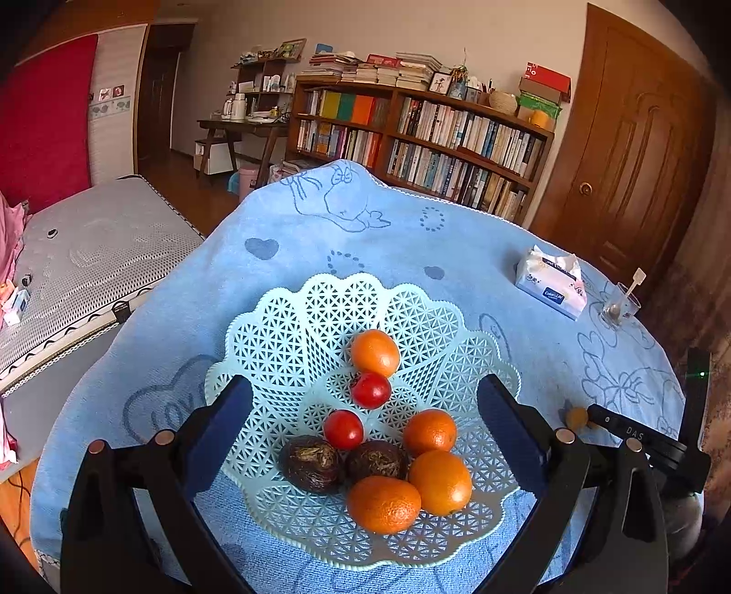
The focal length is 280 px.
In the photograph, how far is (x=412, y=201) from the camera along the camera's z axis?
0.517m

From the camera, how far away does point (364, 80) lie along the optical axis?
1.238 meters

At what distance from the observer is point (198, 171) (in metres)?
2.545

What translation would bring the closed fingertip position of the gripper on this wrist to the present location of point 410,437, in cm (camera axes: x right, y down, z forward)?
(3.2, 5.6, 3.7)

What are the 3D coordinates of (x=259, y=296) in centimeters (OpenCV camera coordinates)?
(-8.5, -0.2, 22.0)

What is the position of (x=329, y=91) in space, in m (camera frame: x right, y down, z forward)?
(-0.219, -1.379, 1.485)

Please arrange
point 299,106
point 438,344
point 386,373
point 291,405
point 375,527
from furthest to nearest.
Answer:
point 299,106, point 438,344, point 386,373, point 291,405, point 375,527

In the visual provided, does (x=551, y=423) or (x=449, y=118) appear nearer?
(x=551, y=423)

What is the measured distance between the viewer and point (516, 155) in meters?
1.037

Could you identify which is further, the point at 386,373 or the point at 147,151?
the point at 147,151

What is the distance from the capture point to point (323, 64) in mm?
1311

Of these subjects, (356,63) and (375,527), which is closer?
(375,527)

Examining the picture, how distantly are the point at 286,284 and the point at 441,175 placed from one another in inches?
52.61

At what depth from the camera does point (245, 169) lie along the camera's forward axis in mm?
2164

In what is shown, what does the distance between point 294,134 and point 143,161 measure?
352.2cm

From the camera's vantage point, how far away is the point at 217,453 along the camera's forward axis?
0.073 metres

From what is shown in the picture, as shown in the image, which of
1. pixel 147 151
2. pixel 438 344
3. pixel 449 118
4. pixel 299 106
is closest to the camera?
pixel 438 344

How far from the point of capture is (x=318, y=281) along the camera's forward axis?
0.222 meters

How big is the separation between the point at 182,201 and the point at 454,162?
229.7 centimetres

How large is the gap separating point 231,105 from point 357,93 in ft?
4.061

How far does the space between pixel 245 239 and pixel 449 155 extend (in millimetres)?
1318

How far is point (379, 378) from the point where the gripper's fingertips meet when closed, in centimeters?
7.2

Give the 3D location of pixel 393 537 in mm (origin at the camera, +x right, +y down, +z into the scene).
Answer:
(17, 131, 112)

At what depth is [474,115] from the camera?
1071 mm

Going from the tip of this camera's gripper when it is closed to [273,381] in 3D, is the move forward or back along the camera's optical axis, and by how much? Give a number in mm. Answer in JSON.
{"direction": "forward", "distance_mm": 56}

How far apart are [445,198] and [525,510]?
142.4cm

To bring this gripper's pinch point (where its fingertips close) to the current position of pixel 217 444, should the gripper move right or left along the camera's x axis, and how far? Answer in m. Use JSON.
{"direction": "left", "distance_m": 0.047}
